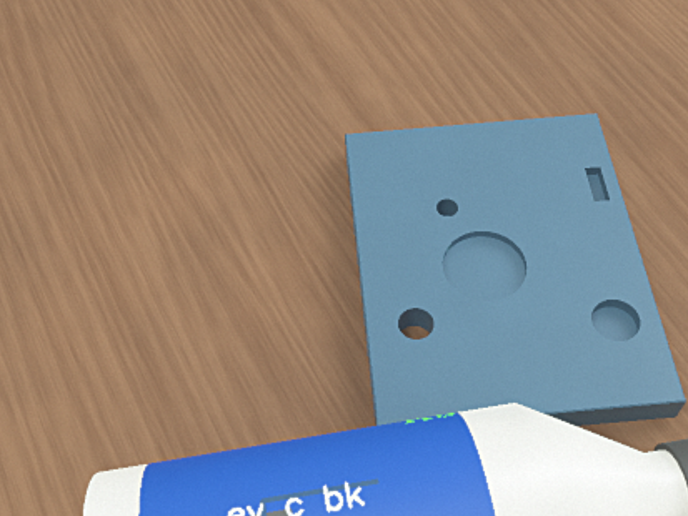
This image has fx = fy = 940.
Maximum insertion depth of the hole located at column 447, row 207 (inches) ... 0.4
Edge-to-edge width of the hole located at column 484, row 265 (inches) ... 1.2
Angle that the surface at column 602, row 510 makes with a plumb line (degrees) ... 55
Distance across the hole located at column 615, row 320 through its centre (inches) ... 0.7
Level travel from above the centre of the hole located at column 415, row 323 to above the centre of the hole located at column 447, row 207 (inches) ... 2.1
